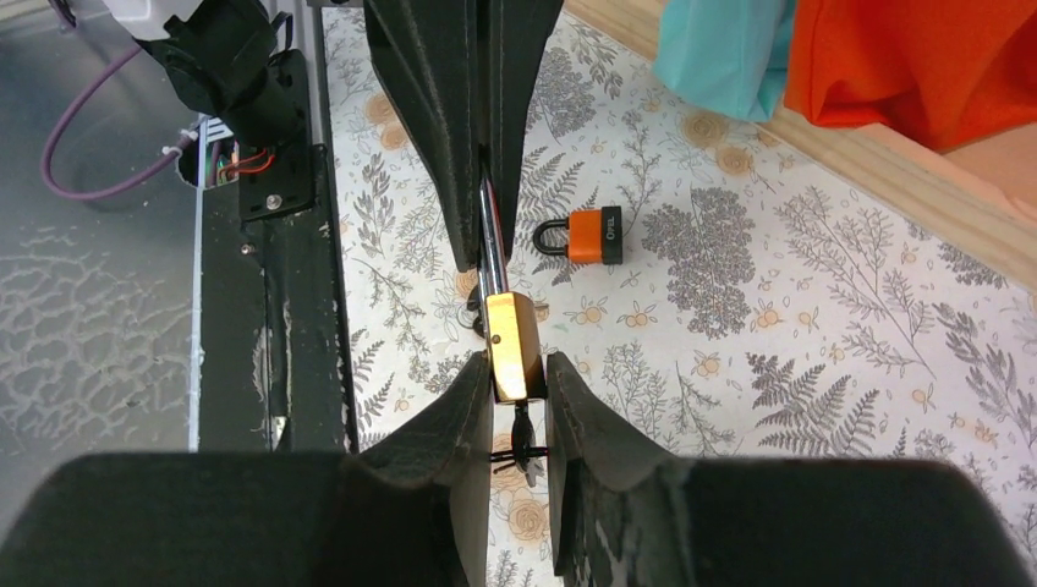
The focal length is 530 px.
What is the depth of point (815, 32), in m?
0.31
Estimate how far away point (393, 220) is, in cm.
46.8
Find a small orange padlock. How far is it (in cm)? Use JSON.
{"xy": [592, 225], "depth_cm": 42.0}
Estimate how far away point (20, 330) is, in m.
0.47
